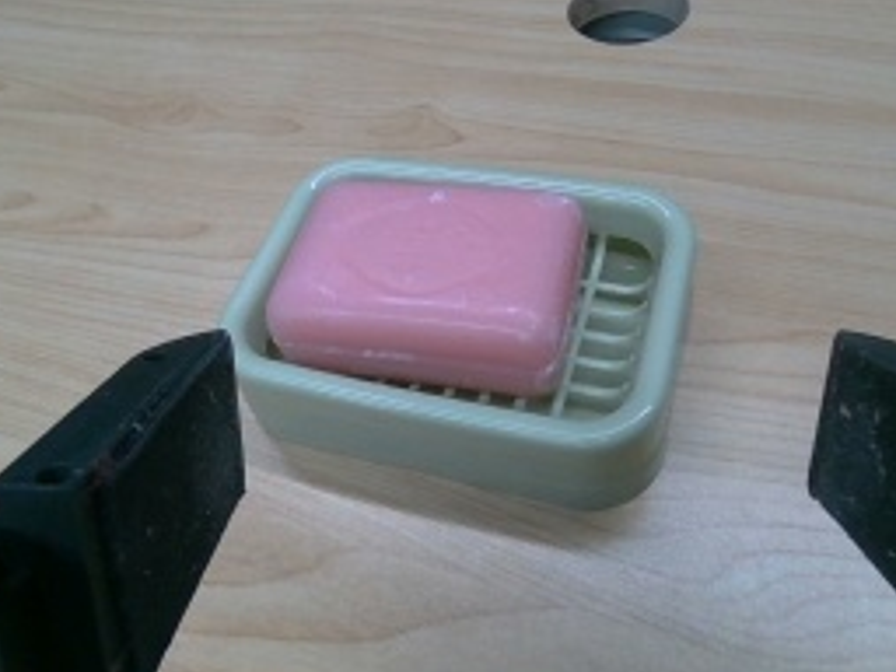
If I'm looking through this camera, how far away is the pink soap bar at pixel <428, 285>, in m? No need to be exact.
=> about 0.19 m
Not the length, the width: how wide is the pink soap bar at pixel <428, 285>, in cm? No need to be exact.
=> about 8 cm
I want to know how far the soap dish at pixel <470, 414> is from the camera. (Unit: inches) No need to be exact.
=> about 7 in
